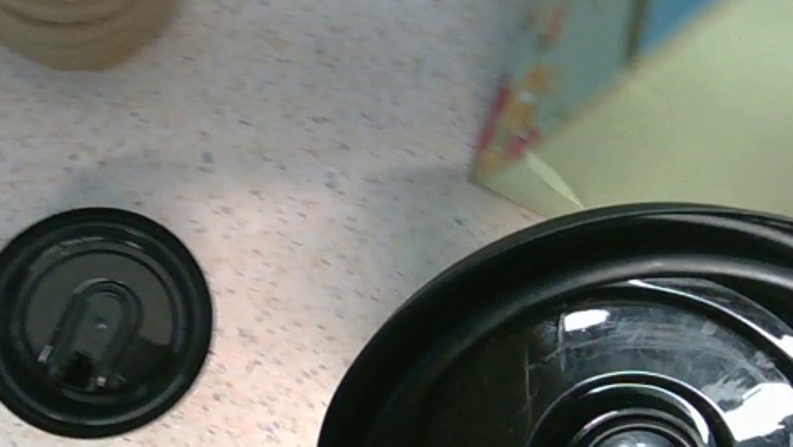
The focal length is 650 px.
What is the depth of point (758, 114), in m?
0.209
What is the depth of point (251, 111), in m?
0.337
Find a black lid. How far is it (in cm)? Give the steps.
Location: (92, 318)
Endpoints: (42, 221), (143, 424)
Size in pixels = √((143 − 42)² + (424 − 221)²) = 227 px
Physical size ≈ 8.8 cm
Distance = focal length × physical size / size in pixels = 650 × 8.8 / 227 = 25.2 cm
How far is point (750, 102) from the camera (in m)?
0.206
